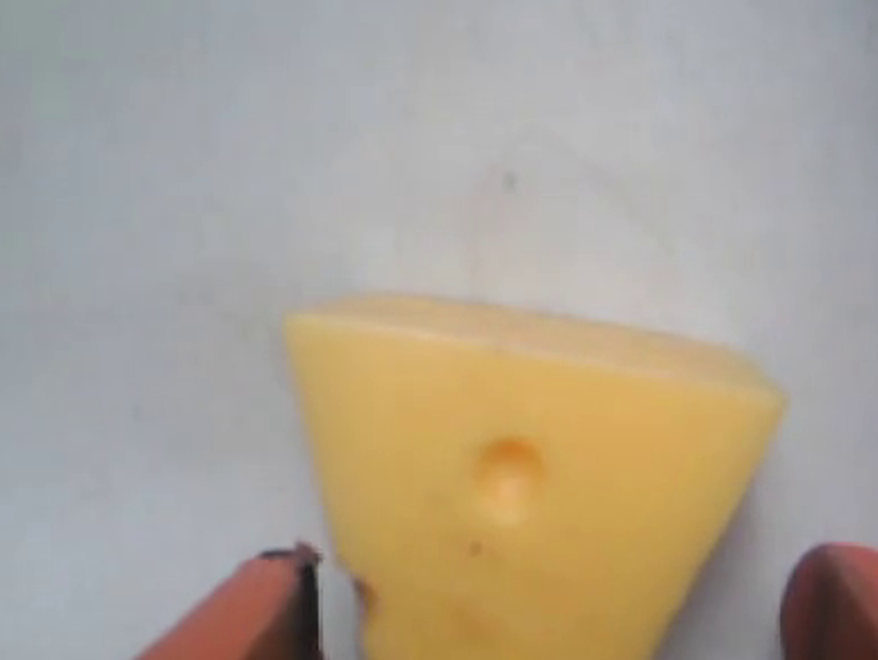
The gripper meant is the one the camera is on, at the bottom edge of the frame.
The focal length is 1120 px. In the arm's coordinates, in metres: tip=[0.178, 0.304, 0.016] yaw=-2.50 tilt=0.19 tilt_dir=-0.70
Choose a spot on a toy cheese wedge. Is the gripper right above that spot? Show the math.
Toy cheese wedge: pixel (522, 561)
Where the gripper would land: (569, 628)
Gap right in the image: about -0.005 m
Gap up in the image: about 0.010 m
Image right, in the arm's axes = (cos(yaw), sin(yaw)) = (cos(-2.50), sin(-2.50)) = (-0.801, -0.598)
Image up, in the arm's axes = (-sin(yaw), cos(yaw)) = (0.598, -0.801)
Move = gap right * image right + gap up * image up = -0.005 * (-0.801, -0.598) + 0.010 * (0.598, -0.801) = (0.010, -0.005) m
Target = tip + move = (0.178, 0.304) + (0.010, -0.005) = (0.188, 0.299) m
Length of the move = sqrt(0.010^2 + (-0.005)^2) = 0.011 m
Lined up (within 0.02 m)? 0.011 < 0.02, so yes
